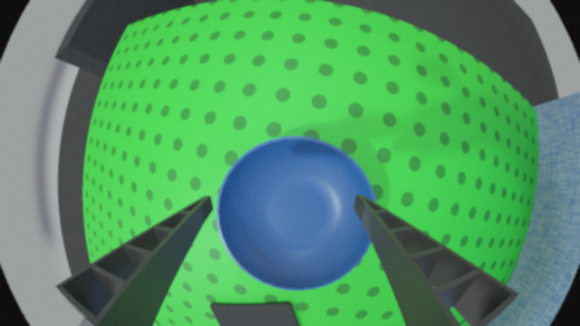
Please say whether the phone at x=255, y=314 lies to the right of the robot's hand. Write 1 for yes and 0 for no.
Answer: 0
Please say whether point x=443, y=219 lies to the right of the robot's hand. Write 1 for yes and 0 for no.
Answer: 1
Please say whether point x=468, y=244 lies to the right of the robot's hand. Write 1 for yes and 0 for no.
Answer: 1
